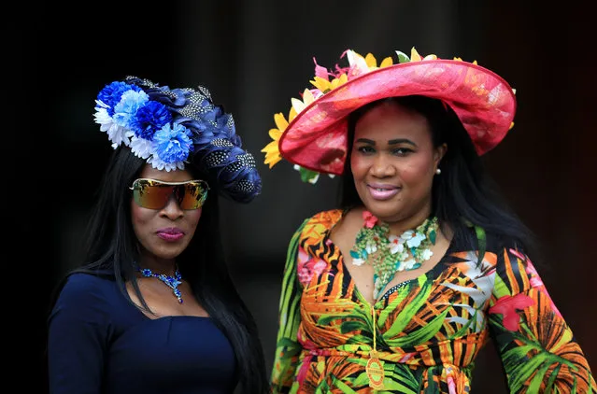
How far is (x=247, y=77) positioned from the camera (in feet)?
33.6

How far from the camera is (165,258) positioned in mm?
6352

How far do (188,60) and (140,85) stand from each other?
387 centimetres

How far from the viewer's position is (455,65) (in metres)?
6.57

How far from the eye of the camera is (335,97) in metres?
6.76

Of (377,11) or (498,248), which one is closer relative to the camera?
(498,248)

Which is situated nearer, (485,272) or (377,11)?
(485,272)

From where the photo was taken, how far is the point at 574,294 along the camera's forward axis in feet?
35.4

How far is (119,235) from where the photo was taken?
6.12m

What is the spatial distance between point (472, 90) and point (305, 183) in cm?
369

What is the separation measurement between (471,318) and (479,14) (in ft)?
13.1

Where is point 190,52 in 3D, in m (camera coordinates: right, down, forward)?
(-0.55, -0.73, 10.23)

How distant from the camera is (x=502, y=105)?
6926 millimetres

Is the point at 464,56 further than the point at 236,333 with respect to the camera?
Yes

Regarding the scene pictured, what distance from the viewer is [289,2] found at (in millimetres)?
10148

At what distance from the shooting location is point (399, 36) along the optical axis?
10141mm

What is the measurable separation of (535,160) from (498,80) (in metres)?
4.06

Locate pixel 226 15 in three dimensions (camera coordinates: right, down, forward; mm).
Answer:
(-363, -916, 10180)

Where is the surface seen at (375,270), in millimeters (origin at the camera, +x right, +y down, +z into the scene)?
(264, 252, 6949)

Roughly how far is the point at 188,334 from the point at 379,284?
3.17ft

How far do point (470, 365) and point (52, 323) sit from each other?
1.64 m
